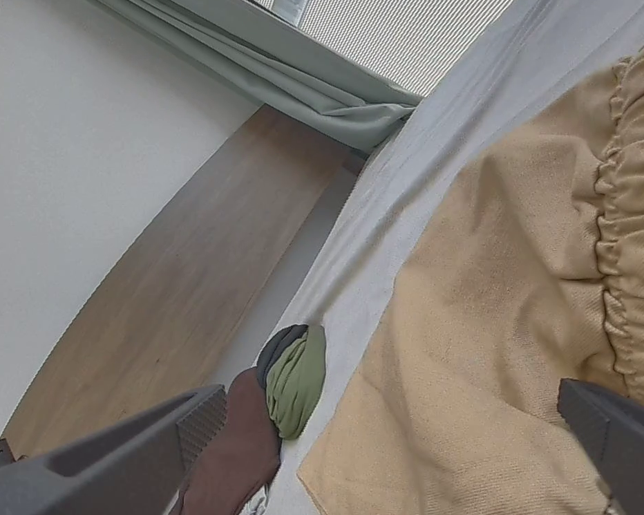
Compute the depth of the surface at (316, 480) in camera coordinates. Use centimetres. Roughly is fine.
It's about 19 centimetres away.
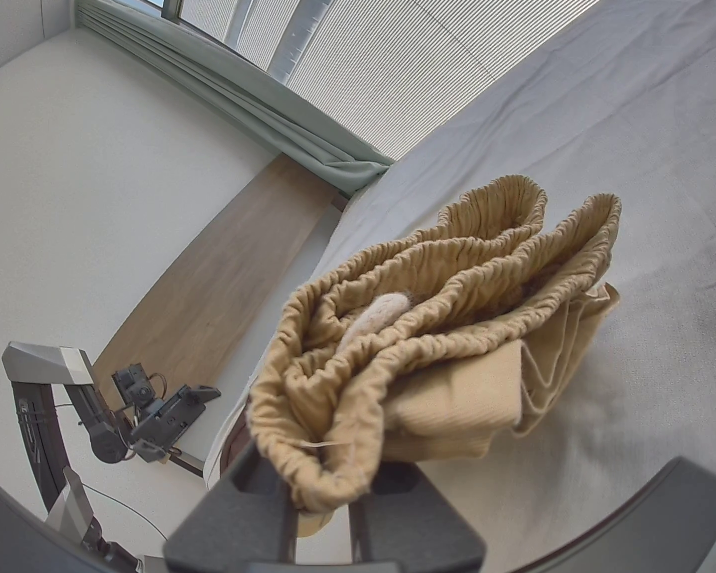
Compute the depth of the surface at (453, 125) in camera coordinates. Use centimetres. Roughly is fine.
It's about 80 centimetres away.
